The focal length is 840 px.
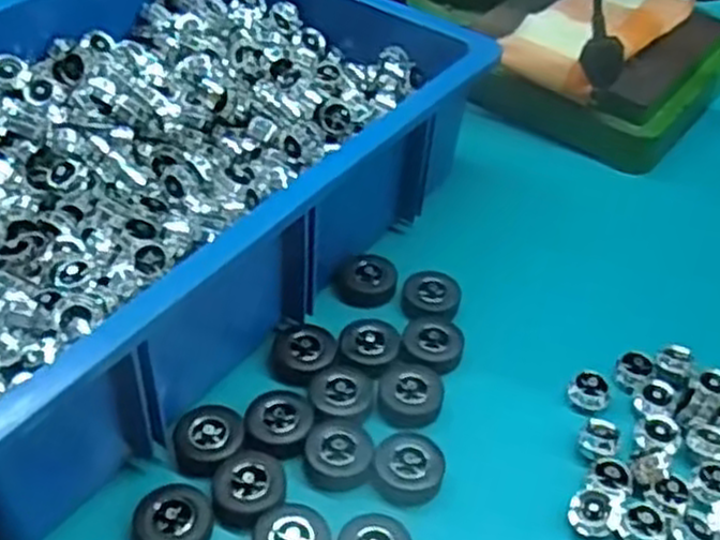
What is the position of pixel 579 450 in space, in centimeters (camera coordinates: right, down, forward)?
(12.4, 10.2, 47.0)

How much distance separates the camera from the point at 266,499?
433 mm

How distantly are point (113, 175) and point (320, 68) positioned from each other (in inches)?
7.31

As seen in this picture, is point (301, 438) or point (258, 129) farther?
point (258, 129)

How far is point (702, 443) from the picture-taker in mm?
468

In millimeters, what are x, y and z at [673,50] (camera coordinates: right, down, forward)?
(283, -198, 743)

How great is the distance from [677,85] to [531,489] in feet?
1.45

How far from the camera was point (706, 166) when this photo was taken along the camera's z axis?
0.79 meters

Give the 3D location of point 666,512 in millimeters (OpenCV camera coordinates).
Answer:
(161, 128, 433)

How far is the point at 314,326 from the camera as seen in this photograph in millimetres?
522

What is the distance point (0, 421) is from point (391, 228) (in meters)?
0.34

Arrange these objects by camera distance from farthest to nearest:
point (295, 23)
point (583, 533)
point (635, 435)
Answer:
point (295, 23)
point (635, 435)
point (583, 533)

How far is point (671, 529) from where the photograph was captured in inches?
16.75

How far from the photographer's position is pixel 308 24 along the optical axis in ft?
2.28

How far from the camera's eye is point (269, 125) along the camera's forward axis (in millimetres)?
597

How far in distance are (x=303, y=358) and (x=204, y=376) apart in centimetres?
5.9

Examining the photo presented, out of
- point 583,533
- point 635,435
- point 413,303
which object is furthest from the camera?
point 413,303

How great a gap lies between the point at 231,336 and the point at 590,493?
221 millimetres

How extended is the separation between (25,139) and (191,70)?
0.12m

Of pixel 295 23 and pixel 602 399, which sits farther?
pixel 295 23

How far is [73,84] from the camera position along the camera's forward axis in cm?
61.2

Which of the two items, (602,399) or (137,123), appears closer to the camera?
(602,399)

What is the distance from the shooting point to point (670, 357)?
1.702ft
